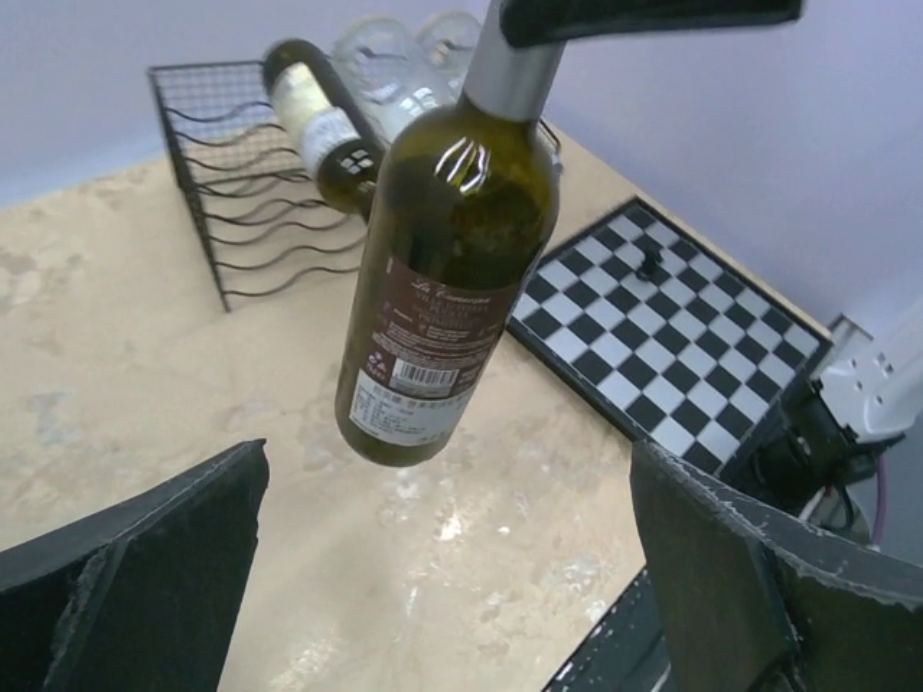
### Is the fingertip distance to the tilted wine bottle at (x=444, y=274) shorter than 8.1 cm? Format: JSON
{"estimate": false}

